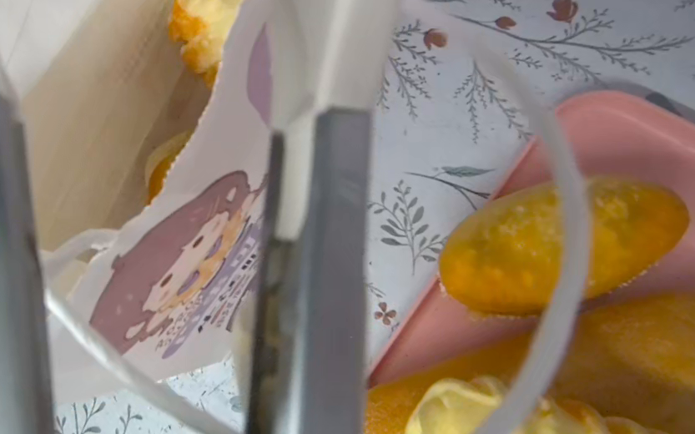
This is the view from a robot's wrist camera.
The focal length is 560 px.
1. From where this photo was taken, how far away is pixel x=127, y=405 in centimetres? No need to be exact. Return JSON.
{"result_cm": 39}
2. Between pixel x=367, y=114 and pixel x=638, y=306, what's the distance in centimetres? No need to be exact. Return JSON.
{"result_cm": 30}
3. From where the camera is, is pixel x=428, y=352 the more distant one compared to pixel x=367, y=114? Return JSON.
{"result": true}
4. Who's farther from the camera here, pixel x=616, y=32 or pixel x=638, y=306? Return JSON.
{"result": "pixel x=616, y=32"}
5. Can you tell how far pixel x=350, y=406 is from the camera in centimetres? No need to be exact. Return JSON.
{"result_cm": 7}
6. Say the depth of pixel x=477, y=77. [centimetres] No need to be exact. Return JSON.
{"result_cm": 41}
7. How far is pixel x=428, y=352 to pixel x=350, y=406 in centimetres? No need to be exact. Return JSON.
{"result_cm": 32}
